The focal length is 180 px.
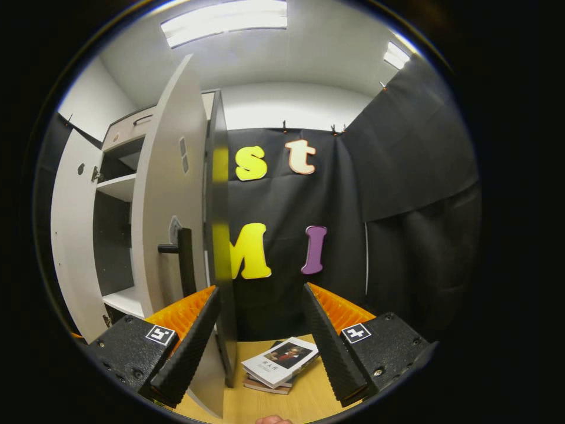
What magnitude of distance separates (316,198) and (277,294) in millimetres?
617

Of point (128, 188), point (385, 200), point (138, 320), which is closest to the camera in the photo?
point (138, 320)

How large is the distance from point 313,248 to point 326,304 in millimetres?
837

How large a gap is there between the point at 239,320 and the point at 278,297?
254 millimetres

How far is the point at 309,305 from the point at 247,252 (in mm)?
727

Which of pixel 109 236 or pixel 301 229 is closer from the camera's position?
pixel 109 236

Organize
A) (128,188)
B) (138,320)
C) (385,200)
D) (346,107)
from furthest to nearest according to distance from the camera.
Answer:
(346,107) > (385,200) > (128,188) > (138,320)

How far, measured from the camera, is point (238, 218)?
0.835 metres

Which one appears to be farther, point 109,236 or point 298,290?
point 298,290

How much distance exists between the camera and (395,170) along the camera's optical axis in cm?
71.9

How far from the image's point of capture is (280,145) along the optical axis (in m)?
0.978

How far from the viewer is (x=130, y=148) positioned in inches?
15.49

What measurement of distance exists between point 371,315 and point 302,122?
123.2 cm

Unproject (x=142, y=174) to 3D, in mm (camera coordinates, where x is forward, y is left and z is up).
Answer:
(121, 125, 43)

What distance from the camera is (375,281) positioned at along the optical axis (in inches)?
34.44

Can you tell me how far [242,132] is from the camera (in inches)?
36.65

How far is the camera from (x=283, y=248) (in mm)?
877

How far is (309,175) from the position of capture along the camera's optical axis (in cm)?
97.5

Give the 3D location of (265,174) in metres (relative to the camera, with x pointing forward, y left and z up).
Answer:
(0.917, 0.083, 0.223)

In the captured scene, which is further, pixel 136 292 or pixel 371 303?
pixel 371 303

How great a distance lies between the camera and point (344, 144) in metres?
1.073

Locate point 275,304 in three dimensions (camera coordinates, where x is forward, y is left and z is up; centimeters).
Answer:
(81.3, 2.2, -54.0)

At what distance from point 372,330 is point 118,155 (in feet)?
2.709
